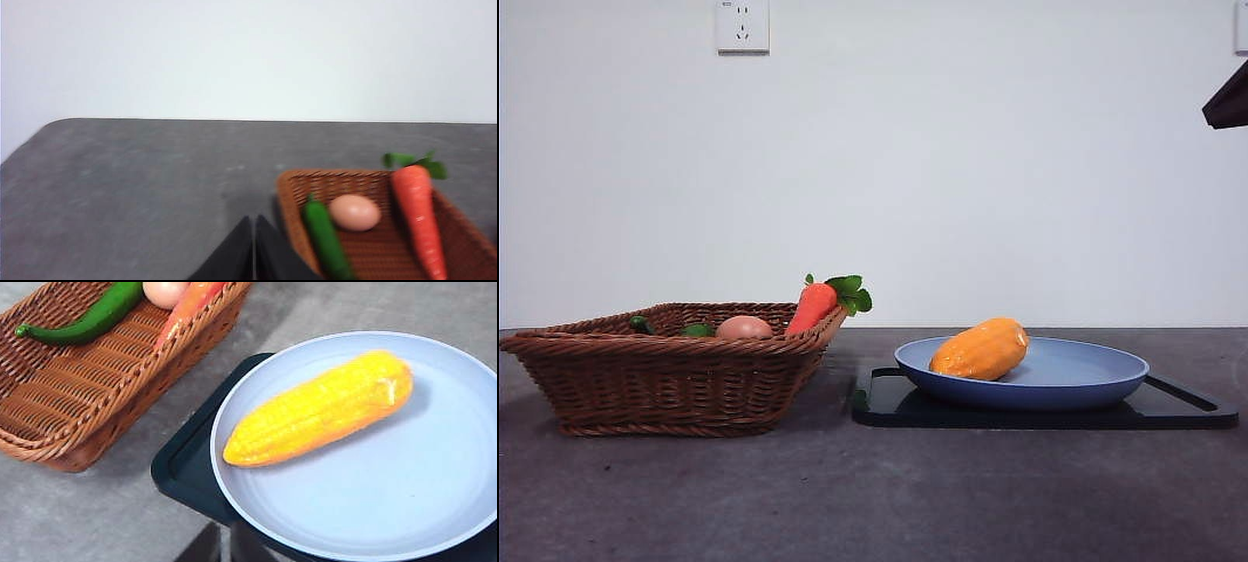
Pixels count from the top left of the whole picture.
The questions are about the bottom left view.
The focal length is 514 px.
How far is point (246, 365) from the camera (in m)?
0.450
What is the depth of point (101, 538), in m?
0.351
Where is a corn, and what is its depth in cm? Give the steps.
Position in the image: (322, 409)
Endpoints: (224, 456), (409, 368)
Span in the image = sqrt((409 - 224)**2 + (456 - 368)**2) = 205 px
Real span ~ 13.5 cm
Depth = focal length * real span / span in the image = 514 * 13.5 / 205 = 33.8 cm
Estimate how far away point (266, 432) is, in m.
0.334
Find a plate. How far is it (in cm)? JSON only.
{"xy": [425, 476], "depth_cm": 32.8}
